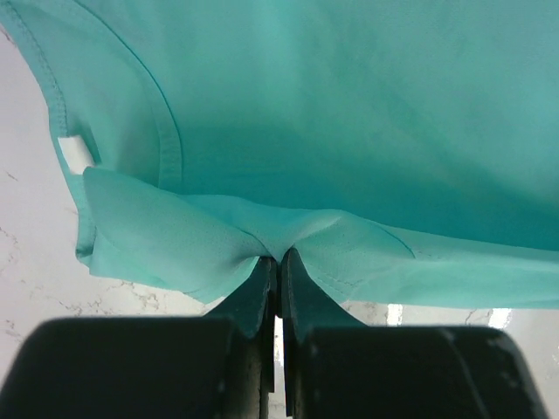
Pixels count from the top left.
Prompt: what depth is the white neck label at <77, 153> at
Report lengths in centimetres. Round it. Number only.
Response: 21

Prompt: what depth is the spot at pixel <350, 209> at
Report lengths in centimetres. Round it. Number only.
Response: 22

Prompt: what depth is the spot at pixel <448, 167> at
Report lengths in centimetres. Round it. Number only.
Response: 21

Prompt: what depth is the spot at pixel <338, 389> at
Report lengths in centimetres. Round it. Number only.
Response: 3

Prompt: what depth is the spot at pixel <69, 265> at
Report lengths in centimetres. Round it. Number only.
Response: 28

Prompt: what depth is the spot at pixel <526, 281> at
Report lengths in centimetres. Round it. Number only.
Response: 22

